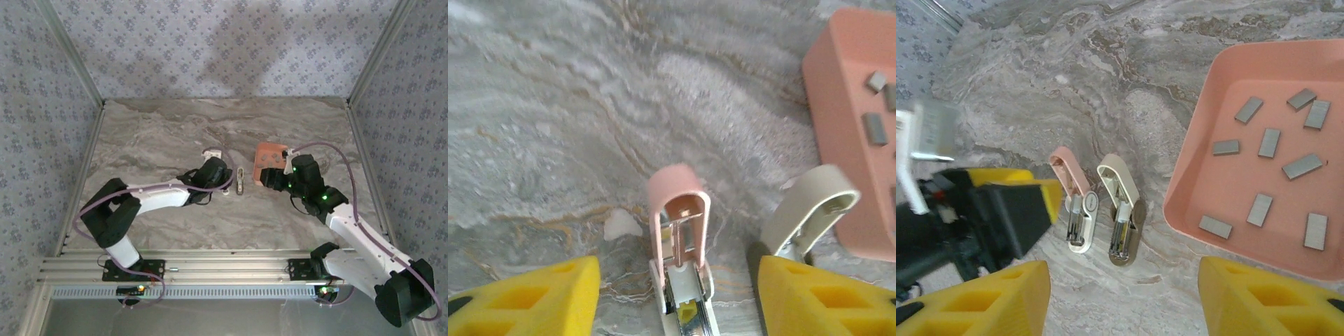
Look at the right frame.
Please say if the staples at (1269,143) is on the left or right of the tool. right
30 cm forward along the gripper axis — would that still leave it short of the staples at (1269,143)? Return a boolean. false
